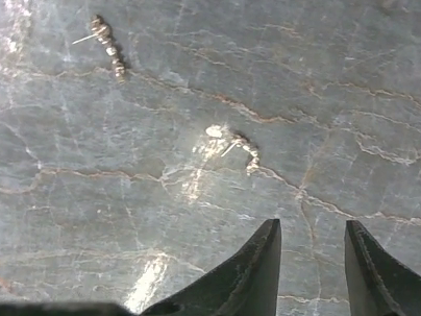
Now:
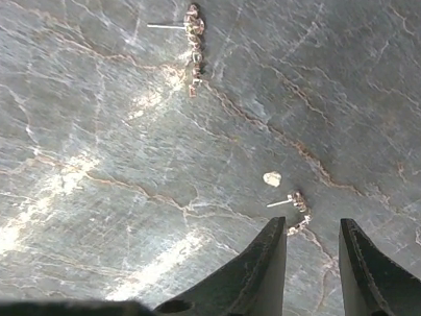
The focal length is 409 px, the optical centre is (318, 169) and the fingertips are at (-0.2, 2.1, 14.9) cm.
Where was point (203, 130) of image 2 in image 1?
[145, 109]
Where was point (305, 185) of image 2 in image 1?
[242, 128]
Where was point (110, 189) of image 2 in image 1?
[101, 180]
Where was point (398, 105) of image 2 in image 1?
[278, 36]
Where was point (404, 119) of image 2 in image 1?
[289, 45]
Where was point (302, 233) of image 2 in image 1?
[261, 171]
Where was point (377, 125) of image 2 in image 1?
[271, 58]
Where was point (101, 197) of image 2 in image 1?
[97, 189]
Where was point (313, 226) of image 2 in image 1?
[267, 163]
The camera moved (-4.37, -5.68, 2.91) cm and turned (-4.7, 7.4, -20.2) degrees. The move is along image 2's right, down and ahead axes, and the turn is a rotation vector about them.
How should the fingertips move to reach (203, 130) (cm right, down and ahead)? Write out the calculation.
In image 1: (145, 109)
Lens distortion: small
Without the rotation = (145, 109) rotated by (4.7, -7.4, 20.2) degrees = (116, -1)
Shift in y = -1 - 130 = -131 px
Pixels from centre = -1 - 169 = -170 px
Depth = (focal length * move down - pixels from centre * move ahead) / shift = (409 * (-5.68) - (-170) * 2.91) / (-131) = (-2323.12 - (-494.7)) / (-131) = -1828.42 / (-131) = 14.0 cm
Right of the camera = (x - centre x) * depth / focal length = (203 - 318) * 14.0 / 409 = -3.9 cm
Down from the camera = (y - centre y) * depth / focal length = (130 - 169) * 14.0 / 409 = -1.3 cm
From the fingertips = (right, down, depth) - fingertips = (-3.9, -1.3, 14.0) - (-0.2, 2.1, 14.9) = (-3.7, -3.4, -0.9) cm
Is that point where the fingertips would close? no
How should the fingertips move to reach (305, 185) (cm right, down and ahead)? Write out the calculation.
In image 1: (242, 128)
Lens distortion: small
Without the rotation = (242, 128) rotated by (4.7, -7.4, 20.2) degrees = (211, 58)
Shift in y = 58 - 185 = -127 px
Pixels from centre = 58 - 169 = -111 px
Depth = (focal length * move down - pixels from centre * move ahead) / shift = (409 * (-5.68) - (-111) * 2.91) / (-127) = (-2323.12 - (-323.01)) / (-127) = -2000.11 / (-127) = 15.7 cm
Right of the camera = (x - centre x) * depth / focal length = (305 - 318) * 15.7 / 409 = -0.5 cm
Down from the camera = (y - centre y) * depth / focal length = (185 - 169) * 15.7 / 409 = 0.6 cm
From the fingertips = (right, down, depth) - fingertips = (-0.5, 0.6, 15.7) - (-0.2, 2.1, 14.9) = (-0.3, -1.5, 0.8) cm
Is that point where the fingertips would close? no
